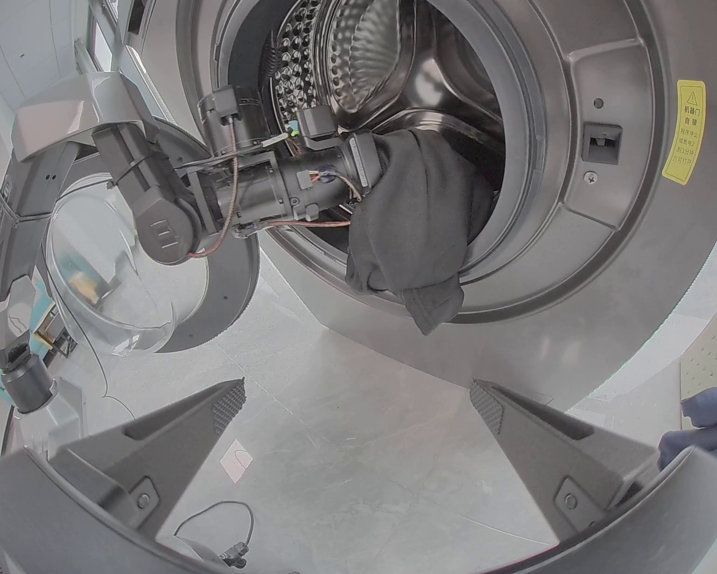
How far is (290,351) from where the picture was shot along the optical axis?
67.3cm

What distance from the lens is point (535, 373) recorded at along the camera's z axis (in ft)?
0.898

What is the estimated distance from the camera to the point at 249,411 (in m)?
0.582

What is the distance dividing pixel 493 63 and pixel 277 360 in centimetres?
73.1

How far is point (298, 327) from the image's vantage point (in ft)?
2.358

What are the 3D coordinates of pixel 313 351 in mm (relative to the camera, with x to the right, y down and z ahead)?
(-120, 177, 646)

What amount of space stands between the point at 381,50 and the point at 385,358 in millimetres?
625

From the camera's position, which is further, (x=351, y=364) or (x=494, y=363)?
(x=351, y=364)

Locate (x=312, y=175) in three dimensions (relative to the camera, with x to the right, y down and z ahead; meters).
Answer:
(-0.036, -0.088, 0.177)

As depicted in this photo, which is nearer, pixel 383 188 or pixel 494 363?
pixel 383 188

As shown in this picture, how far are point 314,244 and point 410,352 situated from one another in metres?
0.271

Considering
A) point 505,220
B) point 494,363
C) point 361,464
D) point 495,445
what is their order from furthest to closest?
1. point 361,464
2. point 495,445
3. point 494,363
4. point 505,220

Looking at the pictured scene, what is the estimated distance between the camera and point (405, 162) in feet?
0.553

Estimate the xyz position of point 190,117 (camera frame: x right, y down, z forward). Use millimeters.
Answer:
(-244, -239, 252)

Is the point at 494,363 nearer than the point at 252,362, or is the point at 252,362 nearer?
the point at 494,363

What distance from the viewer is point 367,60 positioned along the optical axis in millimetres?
320

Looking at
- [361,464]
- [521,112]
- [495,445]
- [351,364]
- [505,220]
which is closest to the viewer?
[521,112]

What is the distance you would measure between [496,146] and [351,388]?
22.21 inches

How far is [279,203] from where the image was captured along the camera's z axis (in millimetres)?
178

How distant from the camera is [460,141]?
1.130ft

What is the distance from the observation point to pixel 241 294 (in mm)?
402

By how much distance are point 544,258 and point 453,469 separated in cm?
41.0

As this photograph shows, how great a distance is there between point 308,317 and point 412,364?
0.357 m
